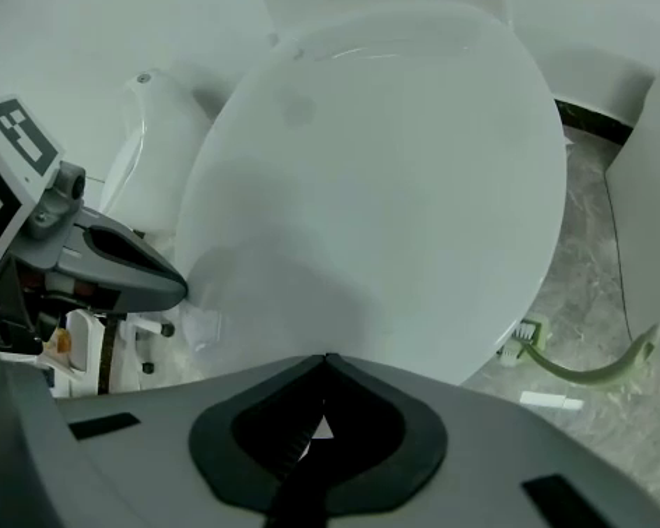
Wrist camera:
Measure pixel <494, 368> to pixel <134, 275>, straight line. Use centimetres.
62.2

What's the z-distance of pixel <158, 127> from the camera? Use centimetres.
55.9

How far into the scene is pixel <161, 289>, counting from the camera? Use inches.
4.9

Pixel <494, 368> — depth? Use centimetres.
39.1

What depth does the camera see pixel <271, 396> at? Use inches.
2.7

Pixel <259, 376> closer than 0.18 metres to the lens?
Yes.

